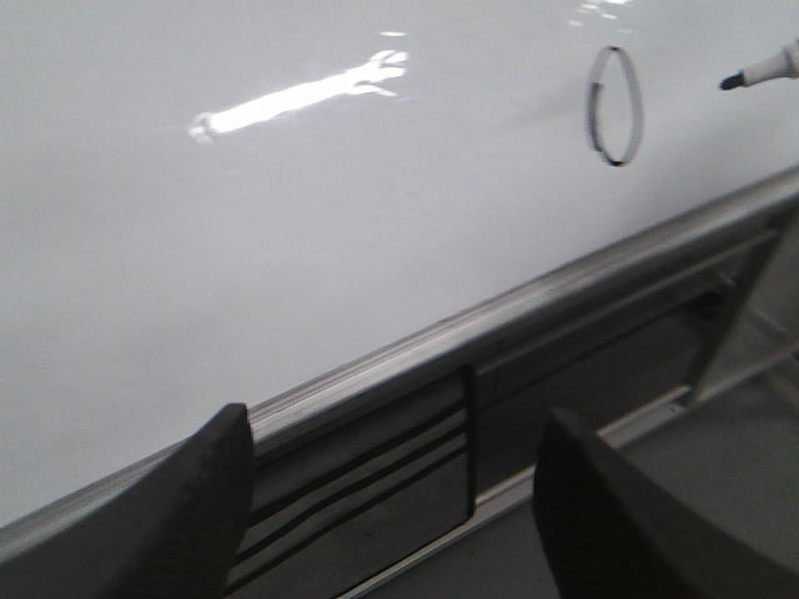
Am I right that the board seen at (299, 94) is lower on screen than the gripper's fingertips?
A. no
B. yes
A. no
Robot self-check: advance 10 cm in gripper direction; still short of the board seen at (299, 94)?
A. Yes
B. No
A. Yes
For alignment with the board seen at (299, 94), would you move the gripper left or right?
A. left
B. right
A. left
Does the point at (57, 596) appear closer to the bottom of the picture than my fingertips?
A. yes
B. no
A. yes
